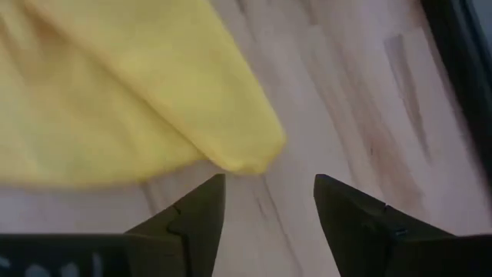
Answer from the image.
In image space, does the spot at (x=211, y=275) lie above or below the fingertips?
below

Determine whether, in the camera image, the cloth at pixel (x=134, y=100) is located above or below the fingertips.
above

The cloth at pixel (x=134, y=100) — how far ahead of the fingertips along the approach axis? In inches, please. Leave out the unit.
1.8

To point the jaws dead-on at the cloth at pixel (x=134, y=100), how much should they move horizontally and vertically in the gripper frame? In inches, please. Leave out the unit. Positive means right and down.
[-3.0, -1.1]

